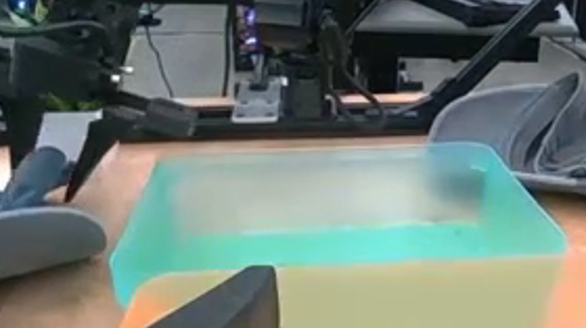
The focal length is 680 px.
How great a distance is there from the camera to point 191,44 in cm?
137.2

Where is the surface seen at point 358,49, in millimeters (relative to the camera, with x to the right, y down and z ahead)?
(114, -192, 1132)

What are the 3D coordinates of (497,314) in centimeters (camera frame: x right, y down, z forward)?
(11.4, 8.4, 36.4)

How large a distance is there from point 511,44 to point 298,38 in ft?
0.800

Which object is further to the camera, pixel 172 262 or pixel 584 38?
pixel 584 38

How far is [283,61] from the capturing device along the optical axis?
0.771m

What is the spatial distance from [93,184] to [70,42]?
0.197 meters

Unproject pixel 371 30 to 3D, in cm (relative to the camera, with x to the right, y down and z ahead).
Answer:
(13.3, -22.1, 111.5)

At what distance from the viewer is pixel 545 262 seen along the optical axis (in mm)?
347

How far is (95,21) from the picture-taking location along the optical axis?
504mm

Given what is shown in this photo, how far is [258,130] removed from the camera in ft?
2.519

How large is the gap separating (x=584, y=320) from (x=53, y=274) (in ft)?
1.170

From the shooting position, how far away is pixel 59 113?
525 millimetres

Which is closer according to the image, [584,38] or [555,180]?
[555,180]

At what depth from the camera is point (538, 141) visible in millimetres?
660

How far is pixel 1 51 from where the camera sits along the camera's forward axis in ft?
1.652

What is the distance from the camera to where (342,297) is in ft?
1.178

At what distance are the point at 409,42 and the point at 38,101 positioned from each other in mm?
712

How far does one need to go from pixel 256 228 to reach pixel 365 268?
21.5 centimetres

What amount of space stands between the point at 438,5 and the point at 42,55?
2.818ft
